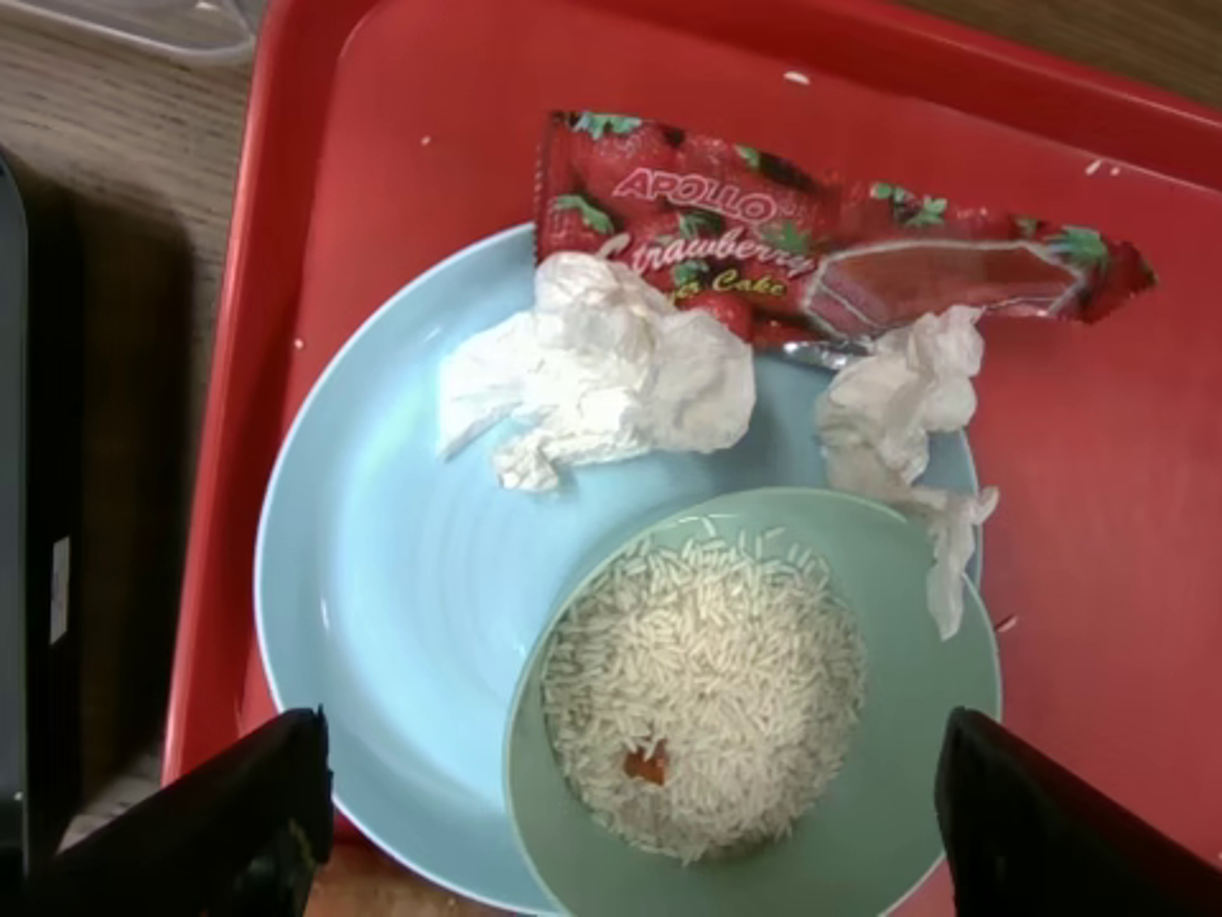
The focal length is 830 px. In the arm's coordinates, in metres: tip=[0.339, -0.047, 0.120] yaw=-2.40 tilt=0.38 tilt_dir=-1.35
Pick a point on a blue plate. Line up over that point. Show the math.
Blue plate: at (375, 587)
Spot straight below the gripper: (543, 528)
Gap right in the image ≈ -0.043 m
Gap up in the image ≈ -0.014 m
Image right, in the arm's axes = (cos(yaw), sin(yaw)) = (cos(-2.40), sin(-2.40)) = (-0.737, -0.675)
Image up, in the arm's axes = (-sin(yaw), cos(yaw)) = (0.675, -0.737)
Move = gap right × image right + gap up × image up = -0.043 × (-0.737, -0.675) + (-0.014) × (0.675, -0.737) = (0.022, 0.039) m
New position = tip + move = (0.339, -0.047) + (0.022, 0.039) = (0.361, -0.008) m
Distance to move = √(0.022² + 0.039²) = 0.045 m
Lined up to begin with (within 0.02 m)? 0.045 ≥ 0.02, so no
